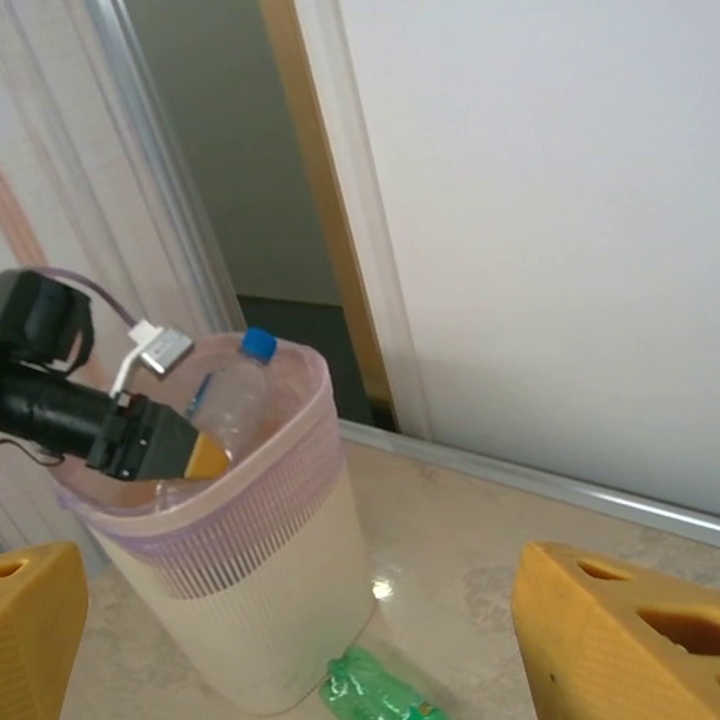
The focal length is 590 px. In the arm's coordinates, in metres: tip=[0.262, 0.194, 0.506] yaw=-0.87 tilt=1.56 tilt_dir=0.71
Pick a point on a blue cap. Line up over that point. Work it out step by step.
Blue cap: pixel (260, 344)
Going straight down, the gripper lands: below the image
Offset right in the image ≈ -0.076 m
Offset up in the image ≈ 0.390 m
Image right, in the arm's axes = (cos(yaw), sin(yaw)) = (cos(-0.87), sin(-0.87)) = (0.645, -0.764)
Image up, in the arm's axes = (-sin(yaw), cos(yaw)) = (0.764, 0.645)
Move = offset right × image right + offset up × image up = -0.076 × (0.645, -0.764) + 0.390 × (0.764, 0.645) = (0.249, 0.310) m
New position = tip + move = (0.262, 0.194) + (0.249, 0.310) = (0.511, 0.504) m
Length of the move = √(0.249² + 0.310²) = 0.398 m
Lined up before moving (within 0.02 m)? 0.398 ≥ 0.02, so no
